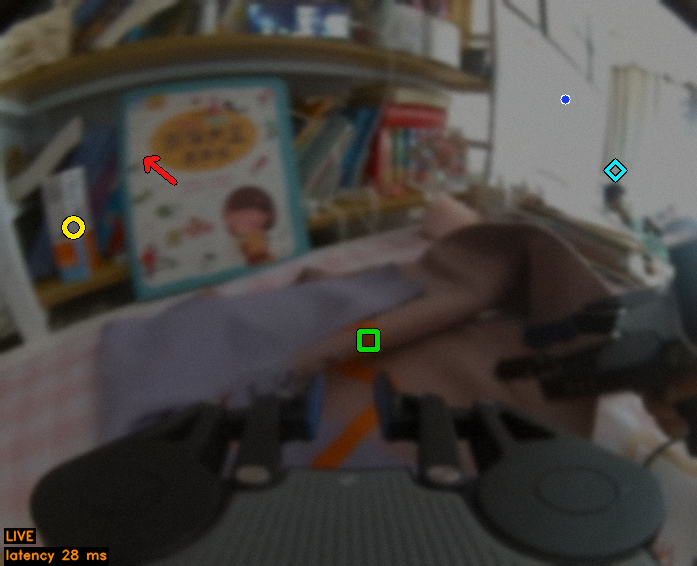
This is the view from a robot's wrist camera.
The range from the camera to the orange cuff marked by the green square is 23.6 cm.
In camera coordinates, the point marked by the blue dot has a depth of 140.6 cm.
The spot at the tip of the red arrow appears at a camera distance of 32.2 cm.
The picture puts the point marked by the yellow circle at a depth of 28.4 cm.
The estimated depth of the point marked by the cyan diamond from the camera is 230.5 cm.
